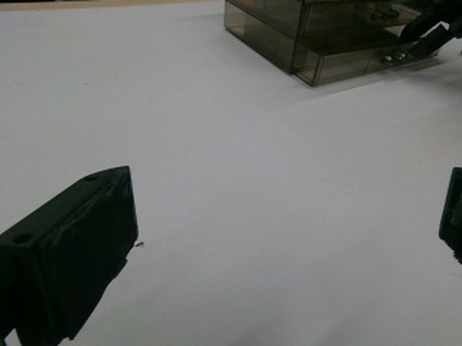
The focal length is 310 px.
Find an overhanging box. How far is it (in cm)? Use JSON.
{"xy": [331, 41], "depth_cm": 31.9}
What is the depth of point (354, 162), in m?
0.231
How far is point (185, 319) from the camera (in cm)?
13.5
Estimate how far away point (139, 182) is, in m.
0.187
